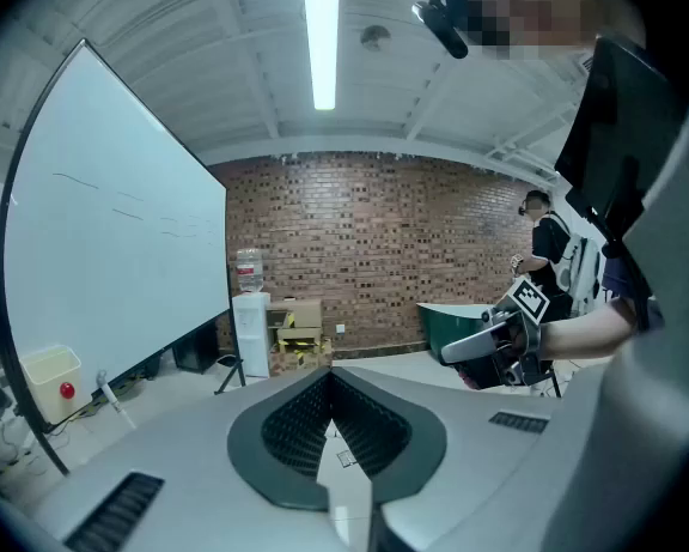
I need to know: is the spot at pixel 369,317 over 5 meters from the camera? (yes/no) no
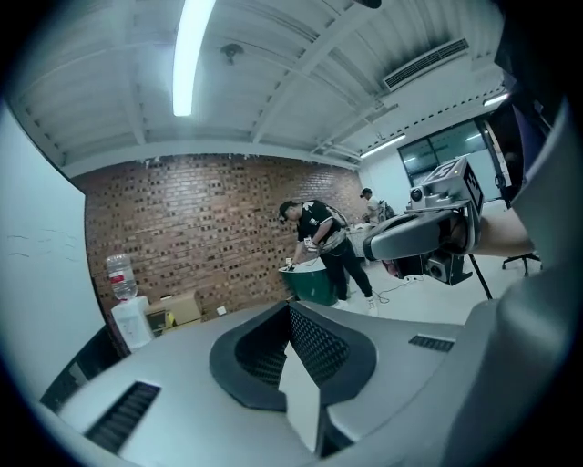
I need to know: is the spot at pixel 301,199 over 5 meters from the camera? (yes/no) no
